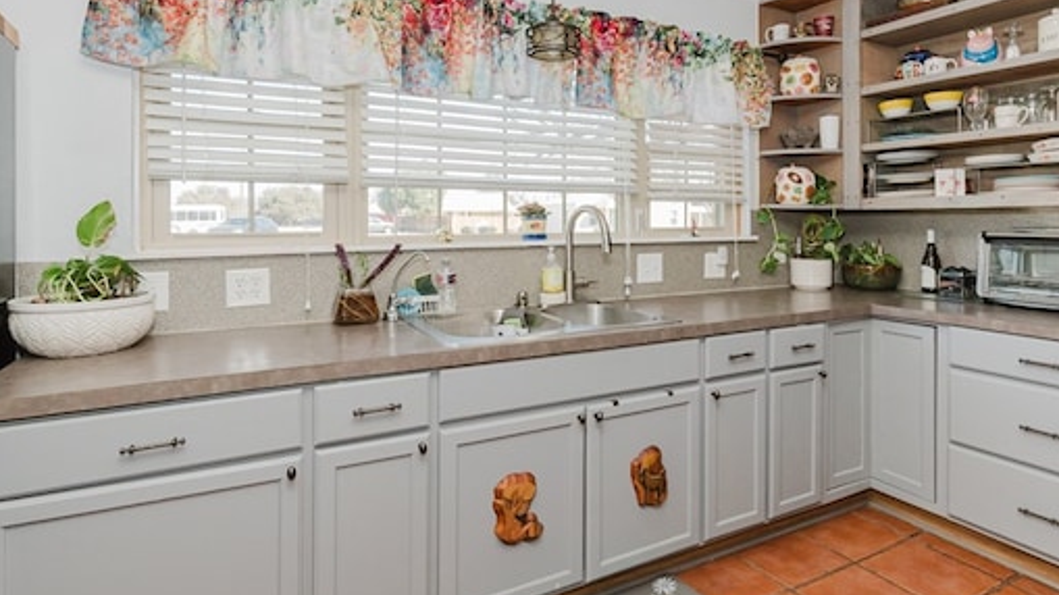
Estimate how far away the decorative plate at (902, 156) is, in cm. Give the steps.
Edges: (874, 159), (938, 154)
True size ~ 29.8 cm
Size in pixels = sqrt((938 - 874)**2 + (159 - 154)**2) = 64 px
Focal length ~ 640 px
Distance = focal length * true size / size in pixels = 640 * 29.8 / 64 = 298.0 cm
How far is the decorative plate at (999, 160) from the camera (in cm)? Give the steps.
Edges: (964, 163), (1026, 158)
True size ~ 25.8 cm
Size in pixels = sqrt((1026 - 964)**2 + (163 - 158)**2) = 62 px
Distance = focal length * true size / size in pixels = 640 * 25.8 / 62 = 266.3 cm
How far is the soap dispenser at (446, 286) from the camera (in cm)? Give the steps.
Edges: (446, 258), (447, 315)
True size ~ 21.5 cm
Size in pixels = sqrt((447 - 446)**2 + (315 - 258)**2) = 57 px
Distance = focal length * true size / size in pixels = 640 * 21.5 / 57 = 241.4 cm
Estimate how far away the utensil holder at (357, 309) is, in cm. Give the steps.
Edges: (334, 308), (380, 308)
True size ~ 15.6 cm
Size in pixels = 380 - 334 = 46 px
Distance = focal length * true size / size in pixels = 640 * 15.6 / 46 = 217.0 cm
